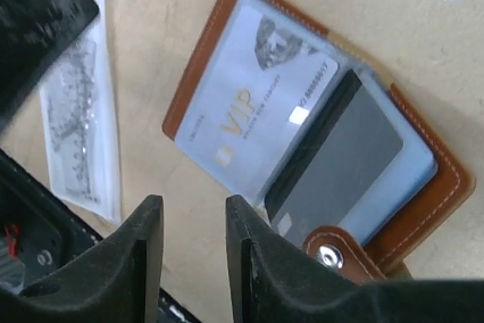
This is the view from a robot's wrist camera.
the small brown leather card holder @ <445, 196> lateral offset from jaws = Right 0.083 metres
